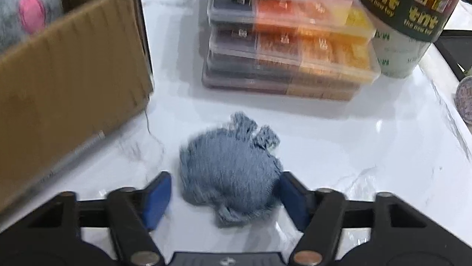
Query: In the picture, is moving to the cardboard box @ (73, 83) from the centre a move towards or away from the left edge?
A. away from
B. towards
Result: B
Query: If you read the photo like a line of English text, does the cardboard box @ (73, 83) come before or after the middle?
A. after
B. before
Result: B
